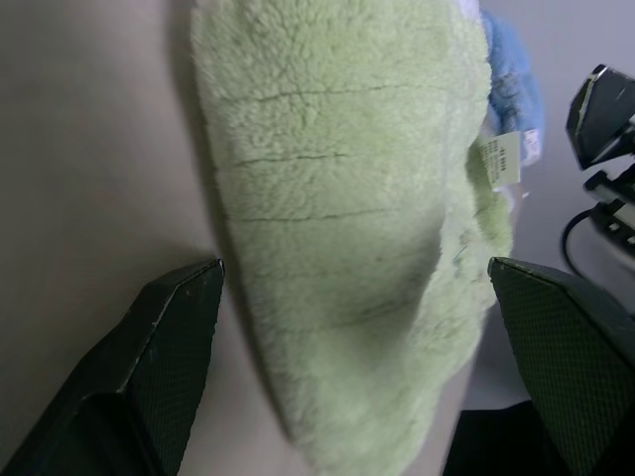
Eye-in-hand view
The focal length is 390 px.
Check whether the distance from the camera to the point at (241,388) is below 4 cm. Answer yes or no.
No
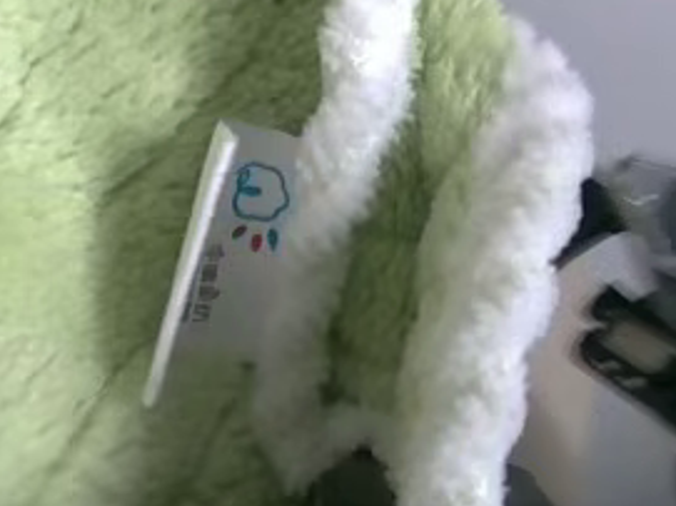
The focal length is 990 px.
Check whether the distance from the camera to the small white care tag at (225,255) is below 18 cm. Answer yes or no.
Yes
